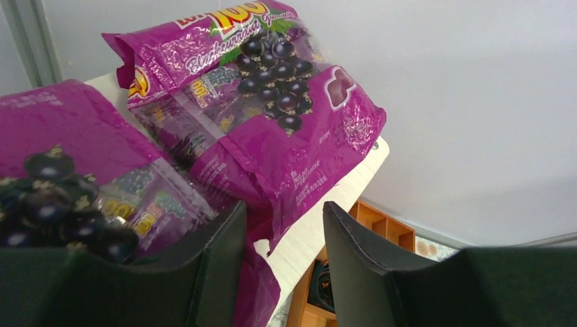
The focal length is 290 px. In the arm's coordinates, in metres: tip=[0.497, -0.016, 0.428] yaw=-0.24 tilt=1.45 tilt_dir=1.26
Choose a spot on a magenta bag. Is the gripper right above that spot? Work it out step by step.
Magenta bag: at (261, 117)
Going straight down, the gripper lands at: (280, 207)
Gap right in the image ≈ -0.014 m
Gap up in the image ≈ 0.054 m
Image right, in the arm's axes = (cos(yaw), sin(yaw)) = (cos(-0.24), sin(-0.24)) = (0.971, -0.238)
Image up, in the arm's axes = (-sin(yaw), cos(yaw)) = (0.238, 0.971)
Move = gap right × image right + gap up × image up = -0.014 × (0.971, -0.238) + 0.054 × (0.238, 0.971) = (-0.001, 0.056) m
New position = tip + move = (0.497, -0.016) + (-0.001, 0.056) = (0.496, 0.040) m
Length of the move = √((-0.001)² + 0.056²) = 0.056 m
Lined up (within 0.02 m)? 0.056 ≥ 0.02, so no
